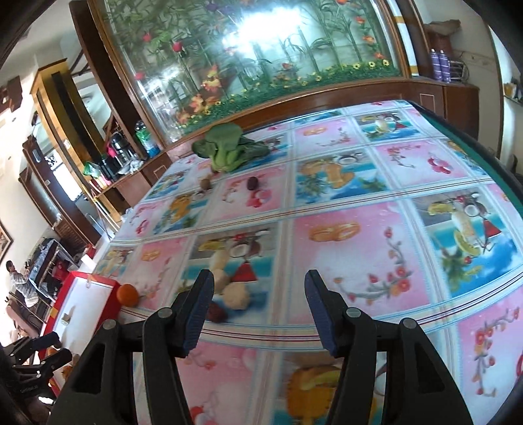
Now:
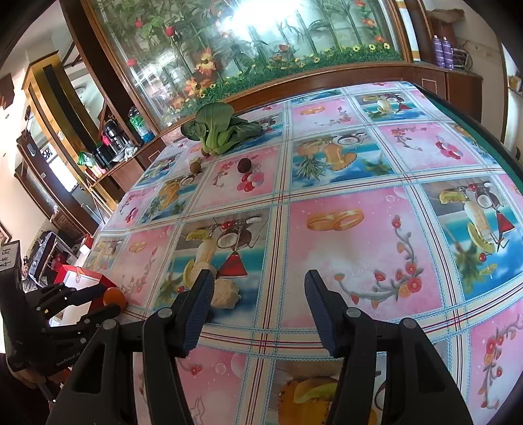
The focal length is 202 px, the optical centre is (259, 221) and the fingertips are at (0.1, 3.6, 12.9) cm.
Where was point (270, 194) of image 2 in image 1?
[277, 210]
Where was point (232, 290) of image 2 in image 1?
[244, 293]
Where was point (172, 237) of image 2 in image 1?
[185, 248]
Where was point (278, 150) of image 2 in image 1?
[283, 169]
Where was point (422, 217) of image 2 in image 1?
[412, 227]
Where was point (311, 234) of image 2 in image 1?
[314, 244]
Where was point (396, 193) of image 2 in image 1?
[389, 207]
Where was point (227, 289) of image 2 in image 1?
[240, 292]
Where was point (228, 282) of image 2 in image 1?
[240, 287]
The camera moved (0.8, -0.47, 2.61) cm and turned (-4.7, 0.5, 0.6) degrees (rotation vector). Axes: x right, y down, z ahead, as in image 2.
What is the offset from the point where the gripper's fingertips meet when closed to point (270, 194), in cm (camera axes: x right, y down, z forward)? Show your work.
In image 1: (277, 210)
Lens distortion: small
Without the rotation = (277, 210) rotated by (4.7, -0.5, -0.6) degrees = (275, 193)
Shift in x = 275 − 270 = 5 px, too small to triangulate
Depth ≈ 23.4 cm
Right of the camera = (x − centre x) × depth / focal length = (270 − 259) × 23.4 / 202 = 1.3 cm
Down from the camera = (y − centre y) × depth / focal length = (194 − 221) × 23.4 / 202 = -3.1 cm
From the fingertips = (right, down, depth) − fingertips = (1.3, -3.1, 23.4) − (0.1, 3.6, 12.9) = (1.2, -6.7, 10.5) cm
Would closing now pinch that exact spot? no
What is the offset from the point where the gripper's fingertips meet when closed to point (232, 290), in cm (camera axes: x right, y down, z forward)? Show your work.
In image 1: (244, 293)
Lens distortion: small
Without the rotation = (244, 293) rotated by (4.7, -0.5, -0.6) degrees = (243, 275)
Shift in y = 275 − 290 = -15 px
Pixels from centre = 275 − 221 = 54 px
Depth = (focal length × move down − pixels from centre × move ahead) / shift = (202 × (-0.47) − 54 × 2.61) / (-15) = (-94.94 − 140.94) / (-15) = -235.88 / (-15) = 15.7 cm
Right of the camera ≈ -2.2 cm
Down from the camera ≈ 5.6 cm
From the fingertips = (right, down, depth) − fingertips = (-2.2, 5.6, 15.7) − (0.1, 3.6, 12.9) = (-2.3, 2.0, 2.8) cm
Would closing now pinch that exact spot? no
